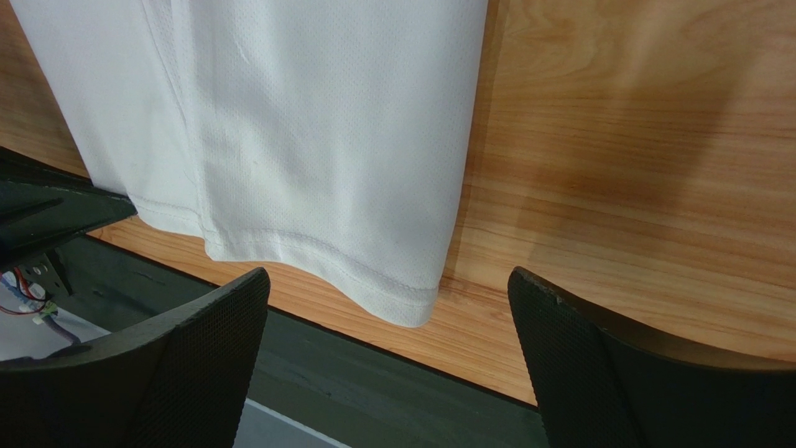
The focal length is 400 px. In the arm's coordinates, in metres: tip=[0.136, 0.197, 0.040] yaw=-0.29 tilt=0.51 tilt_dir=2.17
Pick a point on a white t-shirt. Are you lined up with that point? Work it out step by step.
White t-shirt: at (269, 114)
Spot straight below the gripper: (415, 234)
Error right in the picture ≈ -0.068 m
Error up in the picture ≈ 0.042 m
Picture right, in the arm's axes = (cos(yaw), sin(yaw)) = (cos(-0.29), sin(-0.29)) = (0.958, -0.286)
Picture up, in the arm's axes = (-sin(yaw), cos(yaw)) = (0.286, 0.958)
Move = error right × picture right + error up × picture up = -0.068 × (0.958, -0.286) + 0.042 × (0.286, 0.958) = (-0.053, 0.060) m
Goal = tip + move = (0.136, 0.197) + (-0.053, 0.060) = (0.083, 0.257) m
Distance to move = √((-0.053)² + 0.060²) = 0.080 m
Lined up (within 0.02 m)? 0.080 ≥ 0.02, so no
